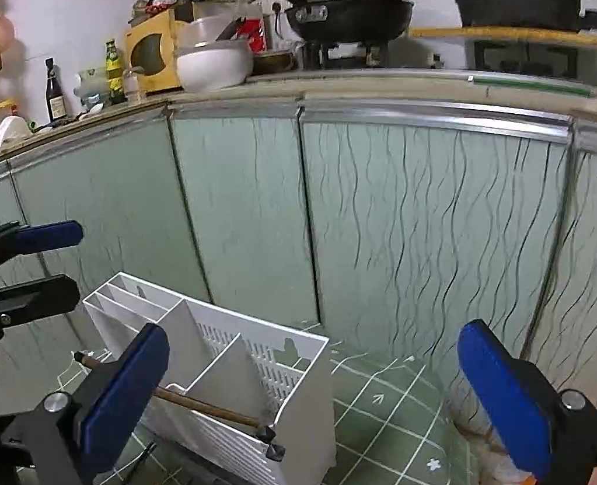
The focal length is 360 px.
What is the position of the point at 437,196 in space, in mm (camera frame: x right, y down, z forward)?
(208, -67, 505)

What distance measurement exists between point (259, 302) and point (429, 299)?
500 mm

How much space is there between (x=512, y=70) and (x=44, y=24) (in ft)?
4.913

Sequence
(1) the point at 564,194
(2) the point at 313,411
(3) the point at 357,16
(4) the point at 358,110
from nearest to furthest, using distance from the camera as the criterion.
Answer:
(2) the point at 313,411, (1) the point at 564,194, (4) the point at 358,110, (3) the point at 357,16

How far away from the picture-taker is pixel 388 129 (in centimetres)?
51.2

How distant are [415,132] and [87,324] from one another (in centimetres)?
89.5

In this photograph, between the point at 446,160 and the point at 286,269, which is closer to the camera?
the point at 446,160

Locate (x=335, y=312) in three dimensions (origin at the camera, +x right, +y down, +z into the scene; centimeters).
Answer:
(8.1, 15.4, 77.4)

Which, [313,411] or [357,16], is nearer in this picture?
[313,411]

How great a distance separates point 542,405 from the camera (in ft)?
0.207

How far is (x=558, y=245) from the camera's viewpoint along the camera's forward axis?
39.5cm

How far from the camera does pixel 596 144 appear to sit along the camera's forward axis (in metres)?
0.307

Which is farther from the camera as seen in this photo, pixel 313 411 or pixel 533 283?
pixel 533 283

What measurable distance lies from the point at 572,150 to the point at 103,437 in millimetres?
494

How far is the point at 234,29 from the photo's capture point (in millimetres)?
680

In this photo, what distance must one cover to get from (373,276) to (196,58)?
1.997ft

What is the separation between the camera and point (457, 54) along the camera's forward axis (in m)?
0.867

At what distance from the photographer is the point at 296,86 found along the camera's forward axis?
0.596 m

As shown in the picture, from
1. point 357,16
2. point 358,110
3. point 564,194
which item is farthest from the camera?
point 357,16

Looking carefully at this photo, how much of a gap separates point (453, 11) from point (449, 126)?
658mm

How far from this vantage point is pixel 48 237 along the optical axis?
0.214m

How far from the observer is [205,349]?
0.327 meters

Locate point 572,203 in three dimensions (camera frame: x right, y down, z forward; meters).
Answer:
(0.349, -0.047, 0.358)
